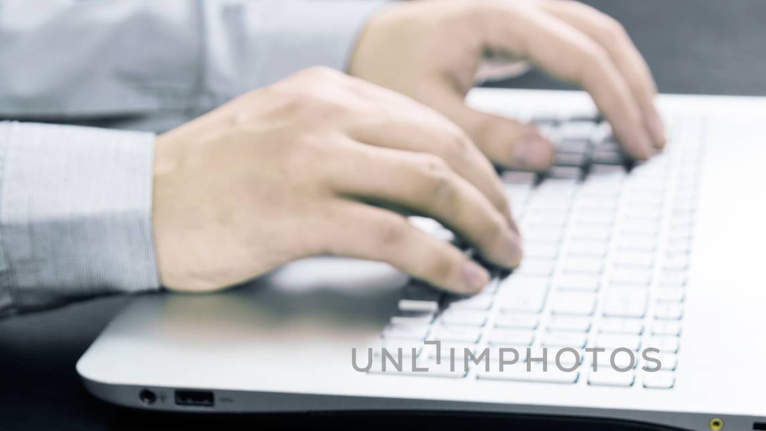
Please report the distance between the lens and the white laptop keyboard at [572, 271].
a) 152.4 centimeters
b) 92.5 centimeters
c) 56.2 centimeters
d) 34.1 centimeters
c
